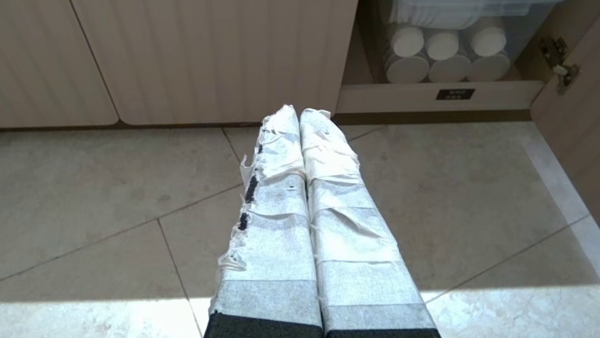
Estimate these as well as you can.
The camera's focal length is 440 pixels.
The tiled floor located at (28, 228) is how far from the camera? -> 78.0 cm.
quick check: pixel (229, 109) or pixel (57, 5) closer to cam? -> Pixel (57, 5).
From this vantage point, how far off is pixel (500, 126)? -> 99.5 cm.
